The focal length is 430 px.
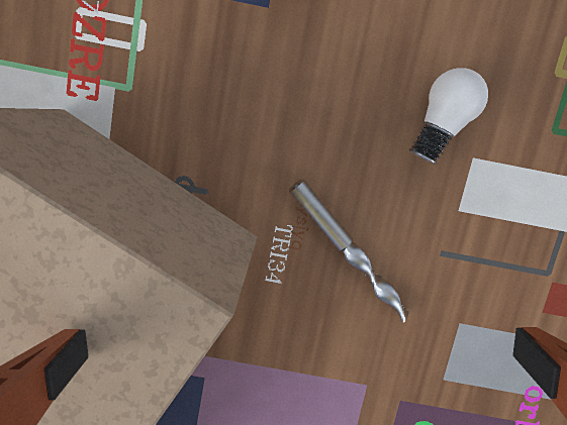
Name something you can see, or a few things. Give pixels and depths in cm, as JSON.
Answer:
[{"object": "bulb", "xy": [450, 110], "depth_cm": 14.8}, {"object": "box", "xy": [91, 269], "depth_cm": 10.6}]

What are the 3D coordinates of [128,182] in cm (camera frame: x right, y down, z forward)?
(-5.0, -1.0, 14.3)

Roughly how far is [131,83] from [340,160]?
85 millimetres

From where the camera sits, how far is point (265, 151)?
170 millimetres

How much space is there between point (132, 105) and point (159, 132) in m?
0.01

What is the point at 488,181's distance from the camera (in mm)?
170

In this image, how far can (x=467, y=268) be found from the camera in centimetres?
17.8

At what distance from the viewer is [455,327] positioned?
7.26 inches

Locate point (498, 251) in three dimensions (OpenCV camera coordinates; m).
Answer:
(0.088, 0.016, 0.177)

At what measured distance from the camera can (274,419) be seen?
0.20m

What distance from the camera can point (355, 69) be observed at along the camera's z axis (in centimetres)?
16.2

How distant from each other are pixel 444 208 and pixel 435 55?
0.194 feet

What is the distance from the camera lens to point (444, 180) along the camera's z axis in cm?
17.1

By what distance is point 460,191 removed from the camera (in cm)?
17.1

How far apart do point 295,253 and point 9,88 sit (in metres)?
0.13
